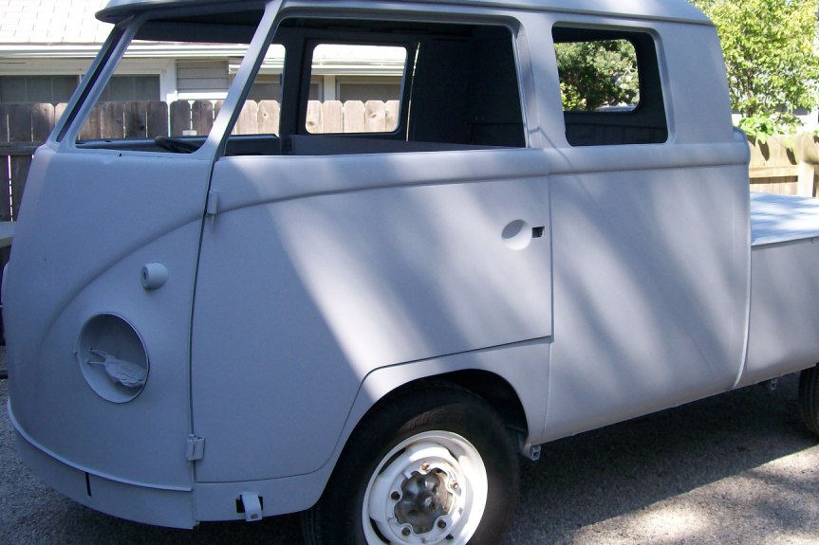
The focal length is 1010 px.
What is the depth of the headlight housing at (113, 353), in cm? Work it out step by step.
Endpoints: (112, 314), (112, 402)
True size ≈ 22.1 cm
Size in pixels = 402 - 314 = 88 px
Distance = focal length · true size / size in pixels = 1010 · 22.1 / 88 = 253.6 cm
